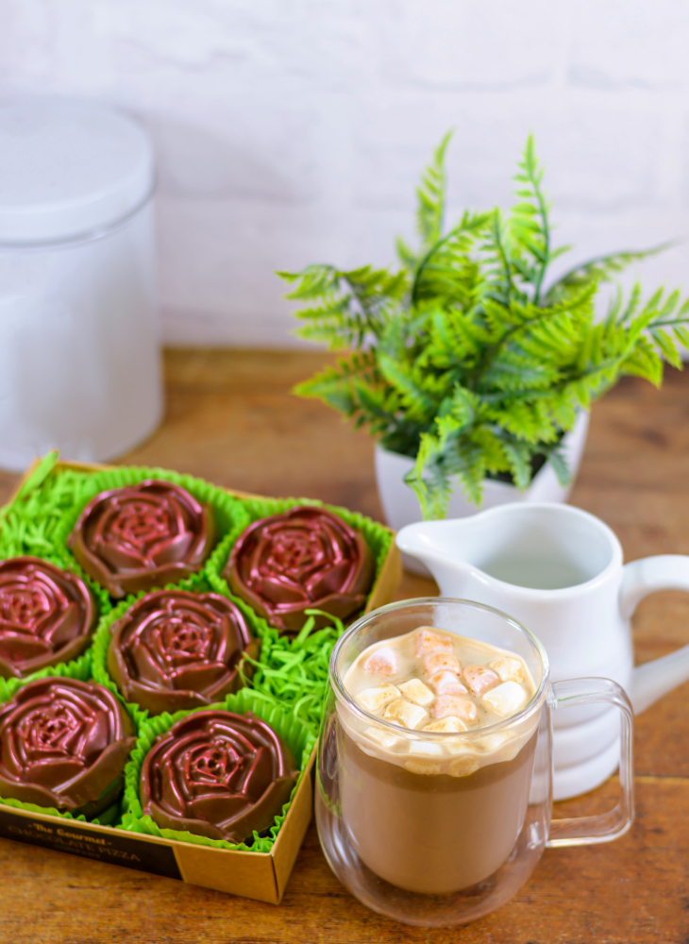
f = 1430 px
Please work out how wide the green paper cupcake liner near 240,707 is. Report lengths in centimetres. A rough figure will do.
8 centimetres
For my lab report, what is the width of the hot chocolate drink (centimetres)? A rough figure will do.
7 centimetres
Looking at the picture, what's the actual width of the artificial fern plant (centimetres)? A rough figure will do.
18 centimetres
